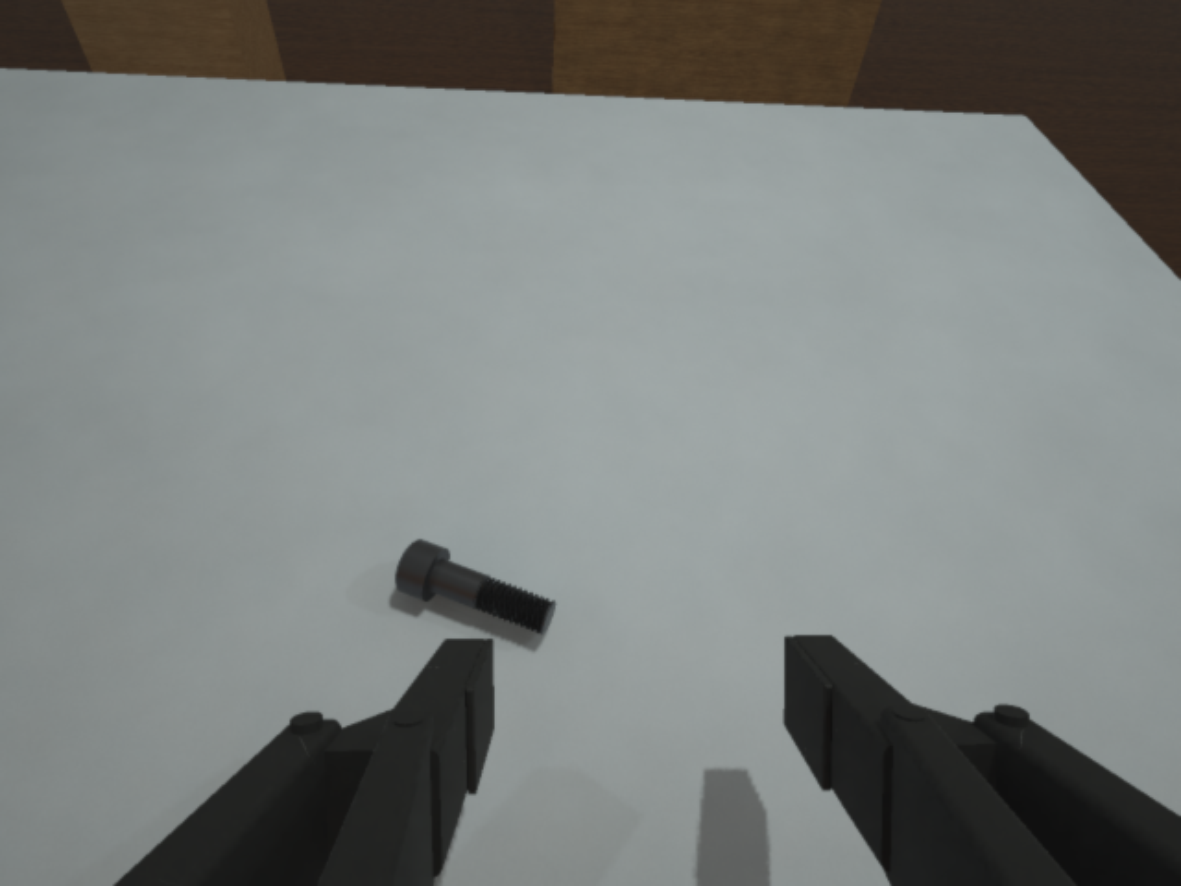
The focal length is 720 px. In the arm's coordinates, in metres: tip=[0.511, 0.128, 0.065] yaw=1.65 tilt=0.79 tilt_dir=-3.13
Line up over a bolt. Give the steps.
Bolt: at (467, 587)
Where the gripper would land if lowered straight down: (621, 745)
Error right in the image ≈ -0.041 m
Error up in the image ≈ 0.036 m
Image right, in the arm's axes = (cos(yaw), sin(yaw)) = (cos(1.65), sin(1.65)) = (-0.079, 0.997)
Image up, in the arm's axes = (-sin(yaw), cos(yaw)) = (-0.997, -0.079)
Move = error right × image right + error up × image up = -0.041 × (-0.079, 0.997) + 0.036 × (-0.997, -0.079) = (-0.033, -0.044) m
Target = tip + move = (0.511, 0.128) + (-0.033, -0.044) = (0.478, 0.084) m
Length of the move = √((-0.033)² + (-0.044)²) = 0.055 m
Lined up before the move (within 0.02 m)? 0.055 ≥ 0.02, so no
